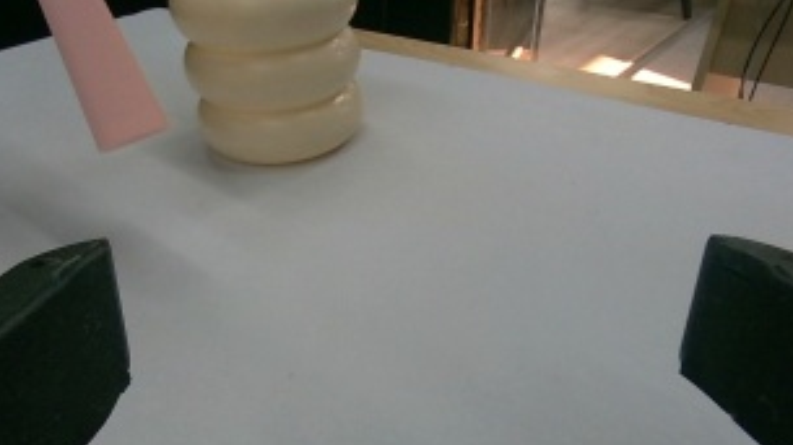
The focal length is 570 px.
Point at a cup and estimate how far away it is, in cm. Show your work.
Pixel: (269, 61)
Opposite edges: (185, 59), (357, 59)
Apparent size = 357 - 185 = 172 px
True size ≈ 9.5 cm
Distance = focal length · true size / apparent size = 570 · 9.5 / 172 = 31.5 cm
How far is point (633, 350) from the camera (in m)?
0.206
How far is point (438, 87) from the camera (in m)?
0.421
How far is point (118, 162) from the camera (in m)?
0.349
